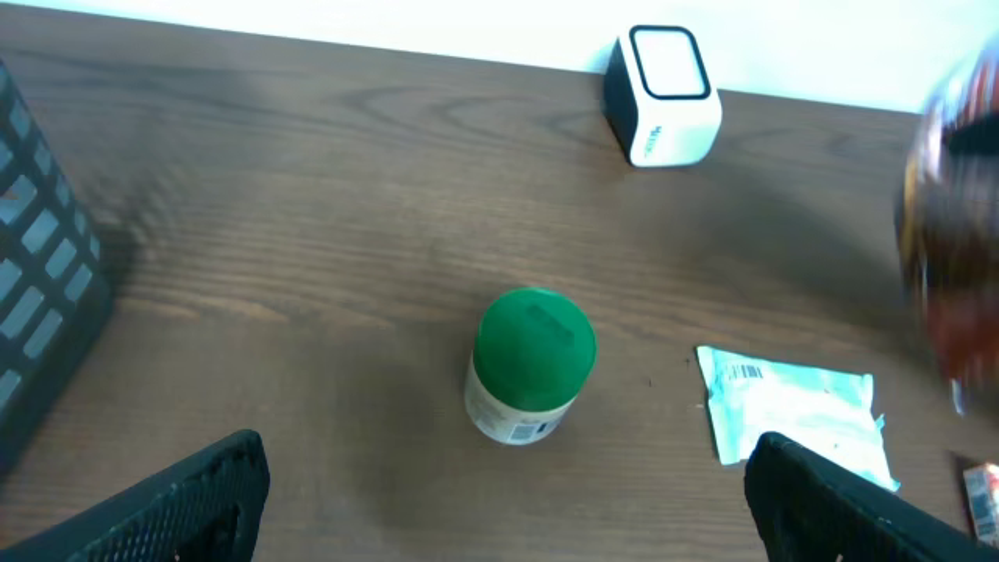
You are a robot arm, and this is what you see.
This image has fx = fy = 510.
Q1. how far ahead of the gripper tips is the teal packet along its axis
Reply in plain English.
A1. The forward distance from the fingertips along the tool axis to the teal packet is 19.8 centimetres.

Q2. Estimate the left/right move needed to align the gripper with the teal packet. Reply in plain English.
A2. The horizontal offset in the image from the tool tip to the teal packet is 20.0 centimetres right.

